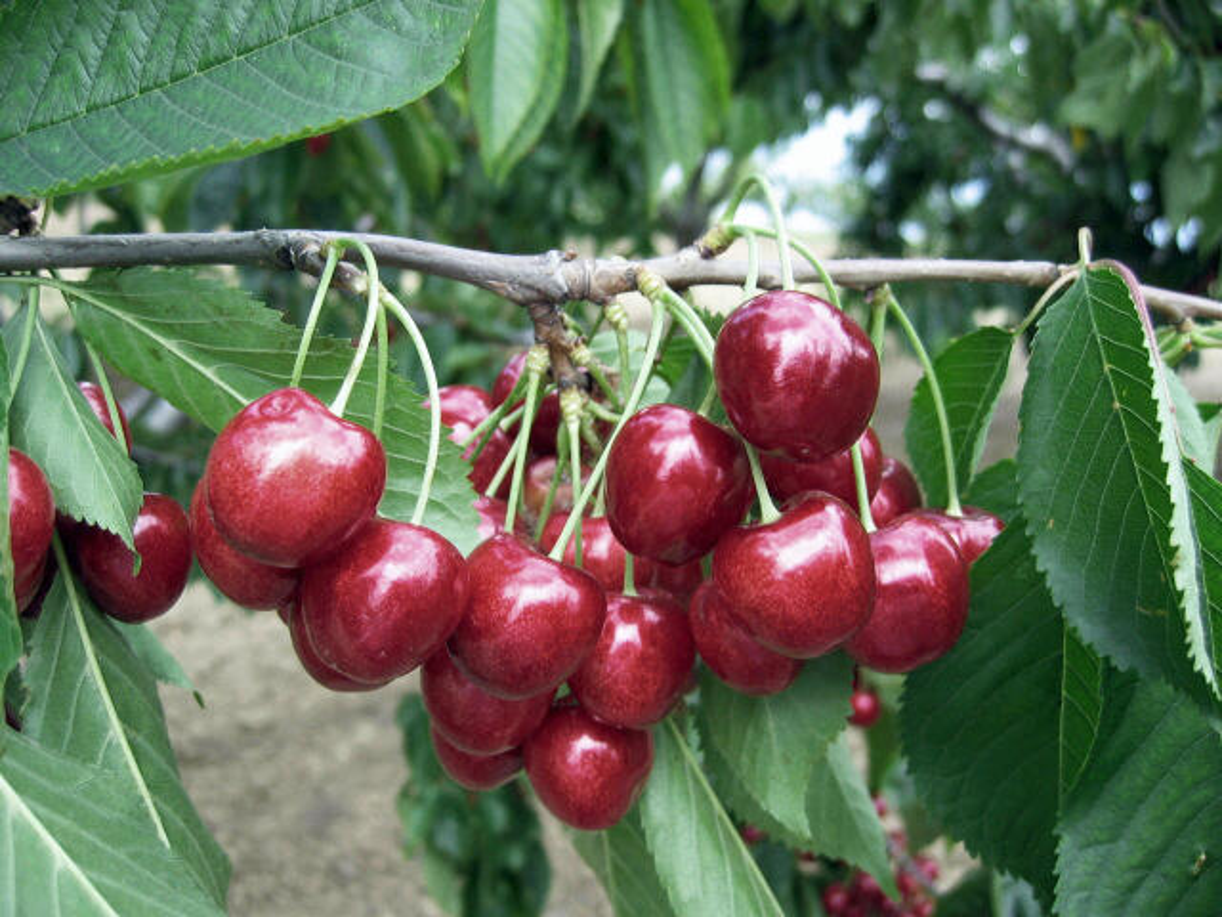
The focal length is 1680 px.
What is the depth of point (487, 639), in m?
0.240
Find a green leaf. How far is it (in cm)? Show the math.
Position in the image: (1114, 486)
Endpoints: (1072, 287), (1152, 677)
Span in pixels = sqrt((1152 - 1072)^2 + (677 - 287)^2) = 398 px
True span ≈ 5.9 cm
Distance = focal length * true span / span in pixels = 1680 * 5.9 / 398 = 24.9 cm
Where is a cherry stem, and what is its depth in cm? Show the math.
Position in the image: (631, 409)
Endpoints: (558, 558), (661, 283)
Span in pixels = sqrt((661 - 558)^2 + (558 - 283)^2) = 294 px
True span ≈ 4.6 cm
Distance = focal length * true span / span in pixels = 1680 * 4.6 / 294 = 26.3 cm
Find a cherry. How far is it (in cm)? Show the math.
Position in the image: (293, 478)
Endpoints: (209, 505), (382, 449)
Span in pixels = sqrt((382 - 209)^2 + (505 - 449)^2) = 182 px
True span ≈ 2.5 cm
Distance = focal length * true span / span in pixels = 1680 * 2.5 / 182 = 23.1 cm
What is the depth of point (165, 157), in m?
0.229
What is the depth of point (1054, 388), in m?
0.256
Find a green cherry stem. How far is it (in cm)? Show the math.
Position in the image: (316, 312)
Endpoints: (291, 386), (337, 245)
Span in pixels = sqrt((337 - 291)^2 + (386 - 245)^2) = 148 px
True span ≈ 2.2 cm
Distance = focal length * true span / span in pixels = 1680 * 2.2 / 148 = 25.0 cm
